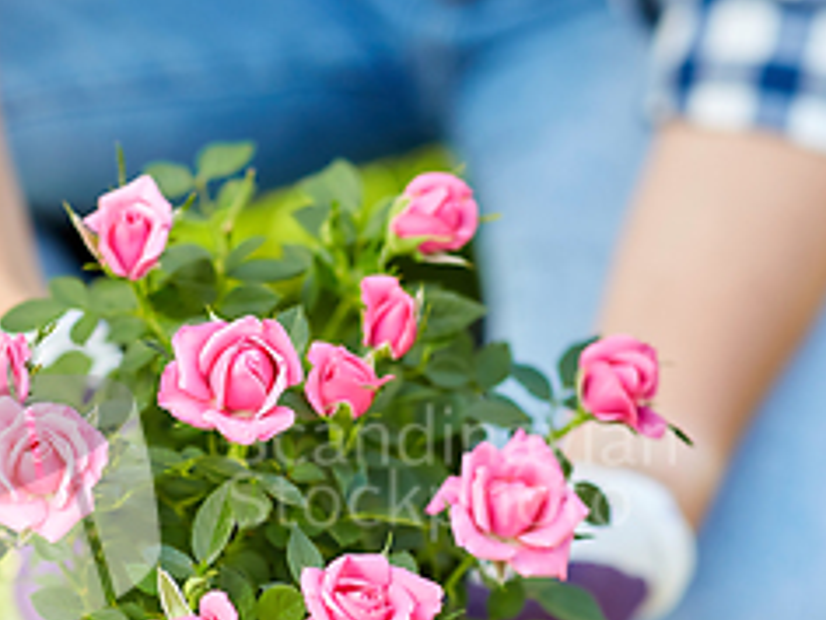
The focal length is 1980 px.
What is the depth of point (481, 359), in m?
0.663
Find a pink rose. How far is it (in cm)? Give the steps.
Pixel: (512, 506)
Endpoints: (460, 464), (568, 555)
Apparent span = √((568 − 460)² + (555 − 464)²) = 141 px
Actual span ≈ 4.1 cm
Distance from the camera = focal length × actual span ÷ apparent span = 1980 × 4.1 ÷ 141 = 57.6 cm
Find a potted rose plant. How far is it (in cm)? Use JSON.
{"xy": [278, 509], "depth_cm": 63.9}
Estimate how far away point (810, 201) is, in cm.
84.7
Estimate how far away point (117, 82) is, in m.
0.945
